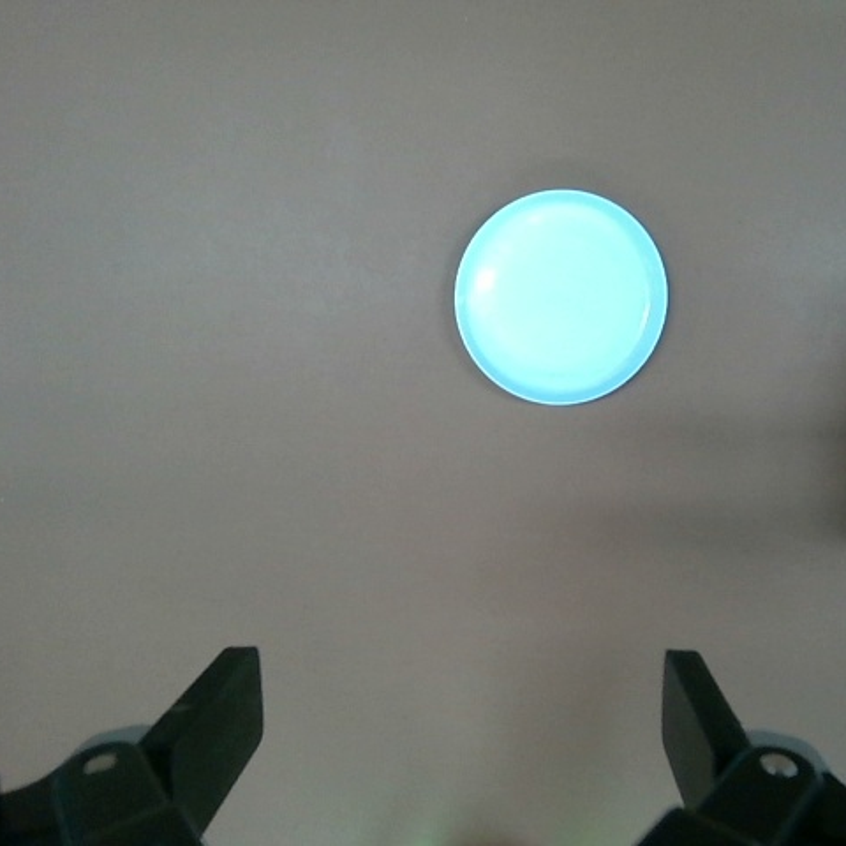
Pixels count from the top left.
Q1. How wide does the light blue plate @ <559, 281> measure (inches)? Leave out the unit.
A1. 7.3

